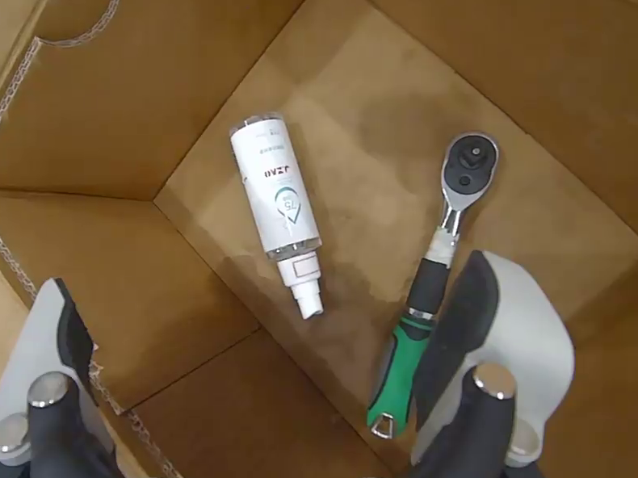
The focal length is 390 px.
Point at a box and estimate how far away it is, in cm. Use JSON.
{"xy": [114, 78], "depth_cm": 20.8}
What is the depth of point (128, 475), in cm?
15.5
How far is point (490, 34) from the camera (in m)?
0.161
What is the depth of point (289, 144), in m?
0.251
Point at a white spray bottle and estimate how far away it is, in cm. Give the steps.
Location: (280, 206)
Endpoints: (253, 117), (313, 315)
Size in pixels = √((313 - 253)² + (315 - 117)²) = 207 px
Actual size ≈ 13.5 cm
Distance = focal length × actual size / size in pixels = 390 × 13.5 / 207 = 25.4 cm
